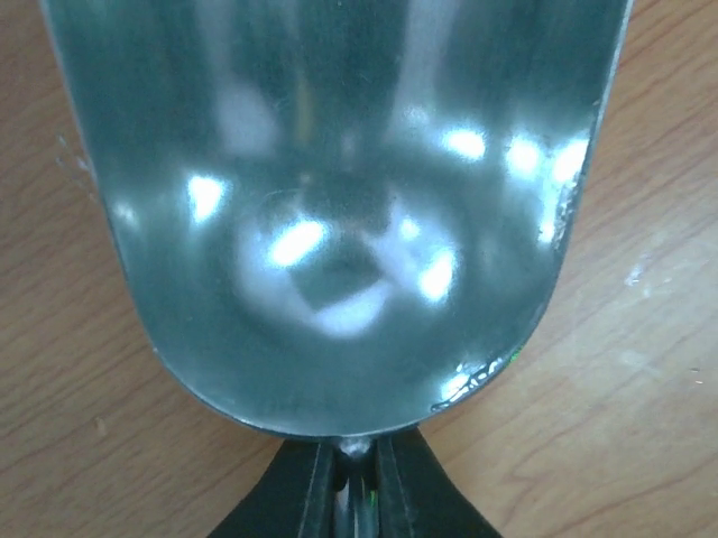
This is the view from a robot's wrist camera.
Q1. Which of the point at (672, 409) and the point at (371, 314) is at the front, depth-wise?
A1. the point at (371, 314)

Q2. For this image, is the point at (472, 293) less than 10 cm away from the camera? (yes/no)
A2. yes

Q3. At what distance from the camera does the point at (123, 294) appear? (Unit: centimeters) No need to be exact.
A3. around 10 cm

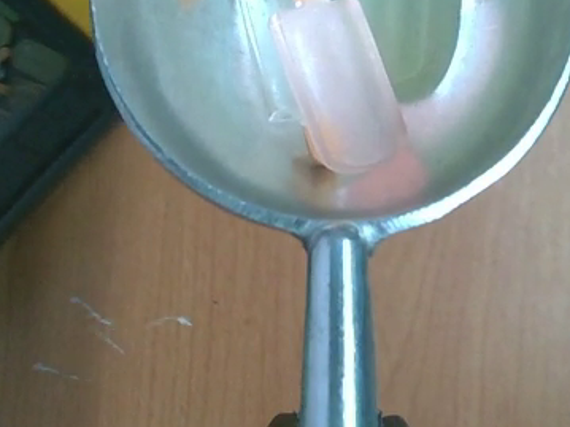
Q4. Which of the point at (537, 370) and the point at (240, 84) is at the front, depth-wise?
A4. the point at (240, 84)

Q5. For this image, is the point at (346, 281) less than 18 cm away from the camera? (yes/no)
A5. yes

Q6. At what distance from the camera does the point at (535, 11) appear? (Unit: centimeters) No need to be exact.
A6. around 11 cm

